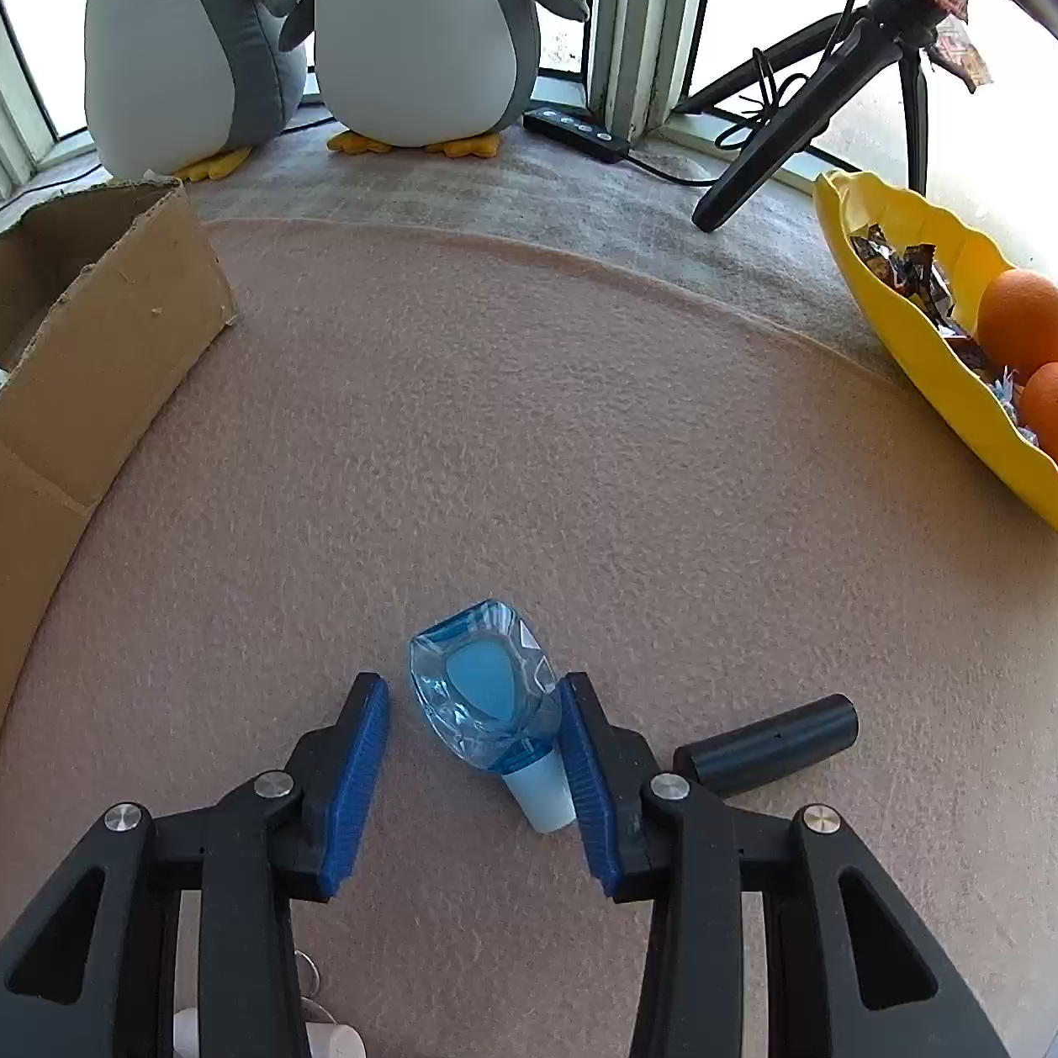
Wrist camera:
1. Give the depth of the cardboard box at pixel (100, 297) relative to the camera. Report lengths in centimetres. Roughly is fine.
11 centimetres.
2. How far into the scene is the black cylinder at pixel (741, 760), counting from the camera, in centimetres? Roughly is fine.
10 centimetres.
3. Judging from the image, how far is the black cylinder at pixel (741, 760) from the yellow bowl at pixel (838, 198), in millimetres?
197 millimetres.
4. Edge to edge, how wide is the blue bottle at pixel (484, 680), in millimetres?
26 millimetres.
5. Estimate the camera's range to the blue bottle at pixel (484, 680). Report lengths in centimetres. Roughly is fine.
11 centimetres.
